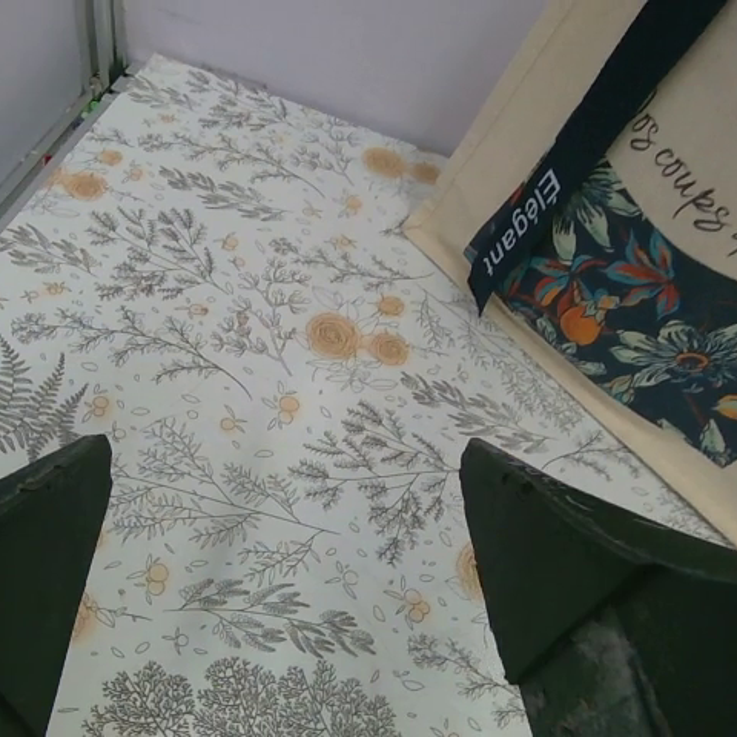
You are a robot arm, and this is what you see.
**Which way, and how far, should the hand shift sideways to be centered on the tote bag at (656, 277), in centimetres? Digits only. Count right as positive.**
+20.0

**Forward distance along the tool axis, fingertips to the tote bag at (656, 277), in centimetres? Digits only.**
16.8

